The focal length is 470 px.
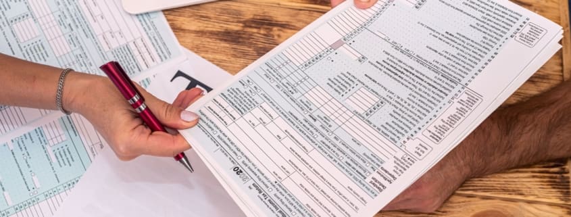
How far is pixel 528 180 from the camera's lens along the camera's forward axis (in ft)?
2.17

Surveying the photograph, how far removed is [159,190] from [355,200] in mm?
297

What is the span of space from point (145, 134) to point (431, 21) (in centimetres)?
43

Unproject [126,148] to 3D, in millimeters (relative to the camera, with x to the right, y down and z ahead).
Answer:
(-203, 51, 602)

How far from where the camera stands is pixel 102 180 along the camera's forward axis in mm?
699

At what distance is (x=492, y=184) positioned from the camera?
2.17 feet

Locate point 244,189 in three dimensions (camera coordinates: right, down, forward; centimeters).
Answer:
(-5, 10, 57)

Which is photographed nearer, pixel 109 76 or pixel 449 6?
pixel 109 76

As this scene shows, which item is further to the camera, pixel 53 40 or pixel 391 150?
pixel 53 40

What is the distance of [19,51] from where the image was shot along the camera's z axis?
790 millimetres

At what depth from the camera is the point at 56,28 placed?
80cm

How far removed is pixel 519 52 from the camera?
0.63 meters

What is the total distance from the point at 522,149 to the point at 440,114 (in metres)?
0.15

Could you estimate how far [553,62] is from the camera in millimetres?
724

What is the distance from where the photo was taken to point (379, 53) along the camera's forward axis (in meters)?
0.67

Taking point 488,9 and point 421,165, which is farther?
point 488,9

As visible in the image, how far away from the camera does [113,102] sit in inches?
24.4

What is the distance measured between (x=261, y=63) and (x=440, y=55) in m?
0.25

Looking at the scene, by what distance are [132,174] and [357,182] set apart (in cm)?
34

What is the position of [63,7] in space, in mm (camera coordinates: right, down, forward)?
(-385, -174, 819)

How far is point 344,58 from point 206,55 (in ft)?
0.77
